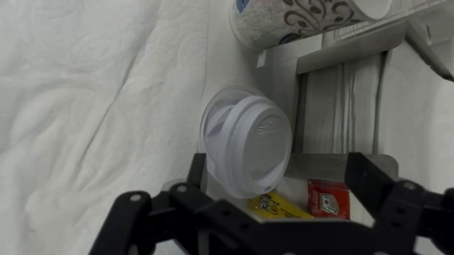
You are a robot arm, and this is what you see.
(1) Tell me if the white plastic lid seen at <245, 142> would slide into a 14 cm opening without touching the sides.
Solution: Yes
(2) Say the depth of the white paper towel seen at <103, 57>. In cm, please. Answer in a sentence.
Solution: It's 17.3 cm away.
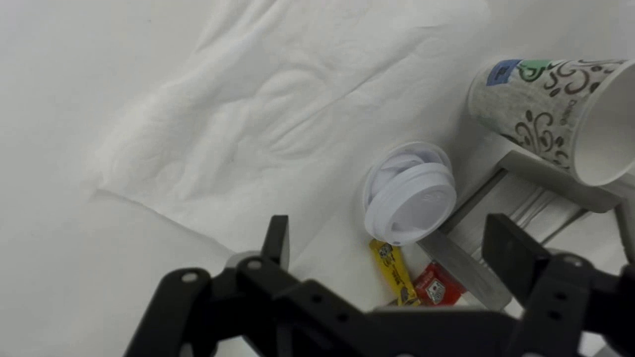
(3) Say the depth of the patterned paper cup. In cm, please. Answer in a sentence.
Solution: It's 23.8 cm away.
